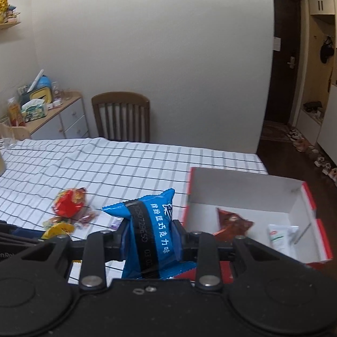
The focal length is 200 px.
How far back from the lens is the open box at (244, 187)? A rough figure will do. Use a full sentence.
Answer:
Relative to the camera, the open box at (244, 187) sits at a depth of 418 millimeters.
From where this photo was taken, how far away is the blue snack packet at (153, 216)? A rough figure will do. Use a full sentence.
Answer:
The estimated depth of the blue snack packet at (153, 216) from the camera is 128 millimeters.
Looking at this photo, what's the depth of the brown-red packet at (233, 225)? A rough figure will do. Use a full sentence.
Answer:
The distance between the lens and the brown-red packet at (233, 225) is 322 millimeters.
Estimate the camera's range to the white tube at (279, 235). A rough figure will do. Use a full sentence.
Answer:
Along the camera's viewing axis, the white tube at (279, 235) is 345 millimeters out.
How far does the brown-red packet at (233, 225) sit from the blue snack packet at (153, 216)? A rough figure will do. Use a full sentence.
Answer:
As the crow flies, the blue snack packet at (153, 216) to the brown-red packet at (233, 225) is 239 millimeters.
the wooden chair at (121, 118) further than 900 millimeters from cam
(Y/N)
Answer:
Y
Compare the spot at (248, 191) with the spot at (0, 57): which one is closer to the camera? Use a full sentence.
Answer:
Of the spot at (248, 191) and the spot at (0, 57), nearest the camera position is the spot at (248, 191).
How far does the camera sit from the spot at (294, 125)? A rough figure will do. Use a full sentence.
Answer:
The z-distance from the camera to the spot at (294, 125) is 2508 millimeters.
